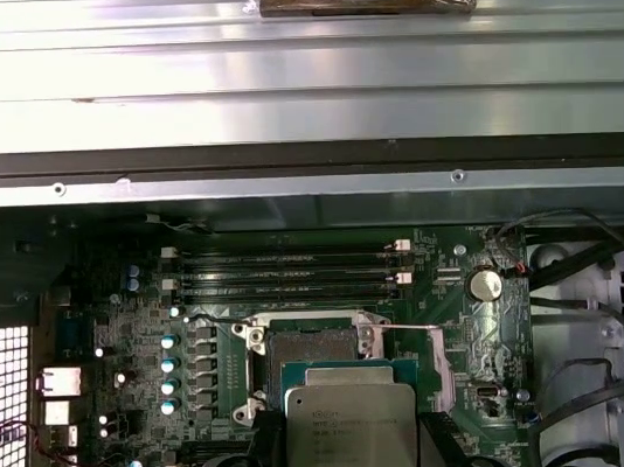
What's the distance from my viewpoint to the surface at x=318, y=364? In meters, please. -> 0.156 m
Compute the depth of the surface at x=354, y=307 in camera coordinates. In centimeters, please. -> 29.9 cm
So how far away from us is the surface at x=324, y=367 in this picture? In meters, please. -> 0.156 m
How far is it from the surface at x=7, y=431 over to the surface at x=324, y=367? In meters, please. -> 0.207 m
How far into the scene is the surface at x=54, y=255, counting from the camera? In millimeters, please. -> 255 mm
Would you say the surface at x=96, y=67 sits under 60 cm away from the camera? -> Yep
